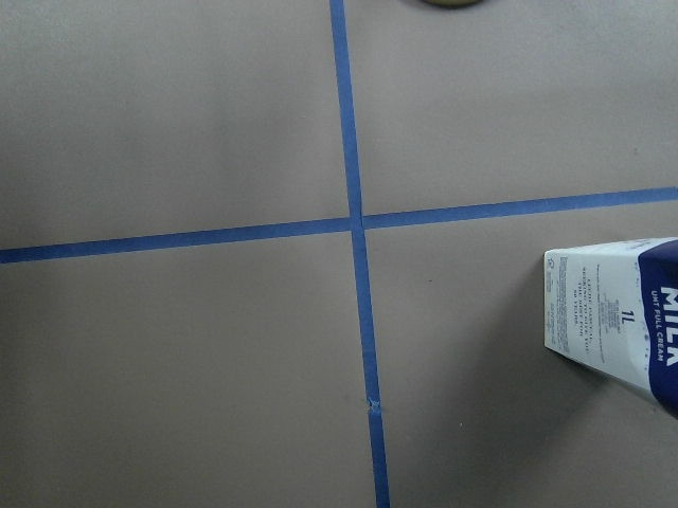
The camera sees point x=474, y=309 at a depth of 35.7cm.
From the viewpoint of this photo, point x=341, y=101 is 34.9cm away.
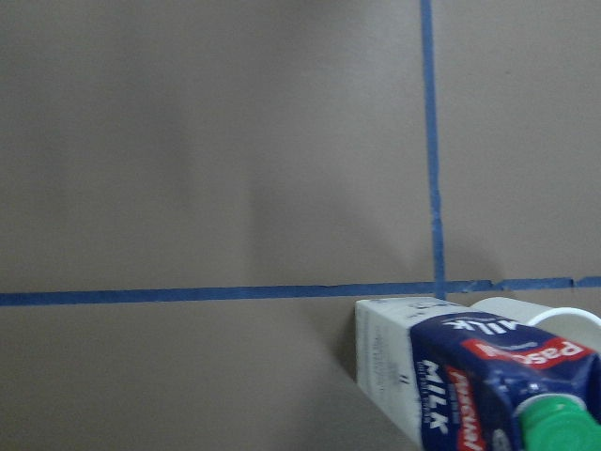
The camera sees point x=498, y=105 at a depth of 38.5cm.
From the viewpoint of this photo, point x=421, y=426 is 24.6cm away.
